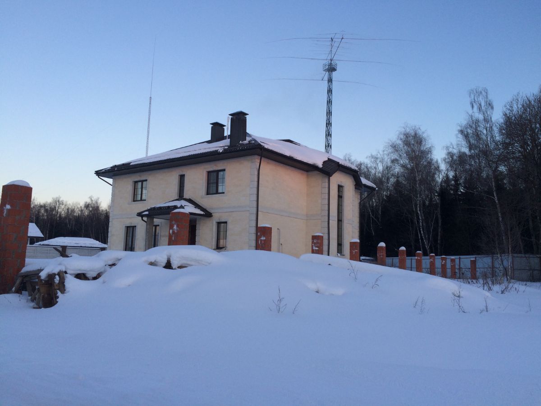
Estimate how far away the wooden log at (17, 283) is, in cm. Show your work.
Opposite edges: (18, 276), (16, 293)
Physical span ≈ 31.0 cm
Span in the image = √((18 − 16)² + (293 − 276)²) = 17 px
Focal length ≈ 400 px
Distance = focal length × physical span ÷ span in the image = 400 × 31.0 ÷ 17 = 729.4 cm
